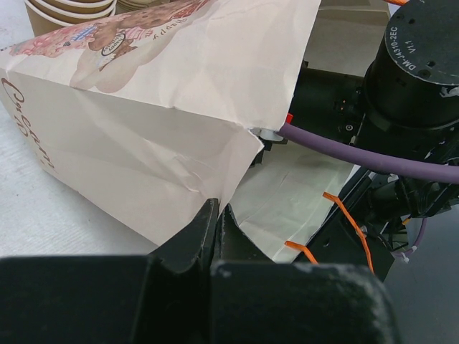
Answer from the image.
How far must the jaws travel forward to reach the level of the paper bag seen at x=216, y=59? around 5.1 cm
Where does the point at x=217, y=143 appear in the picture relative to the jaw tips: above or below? above
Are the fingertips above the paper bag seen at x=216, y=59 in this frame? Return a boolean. false
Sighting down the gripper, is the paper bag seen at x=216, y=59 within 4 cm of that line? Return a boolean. false
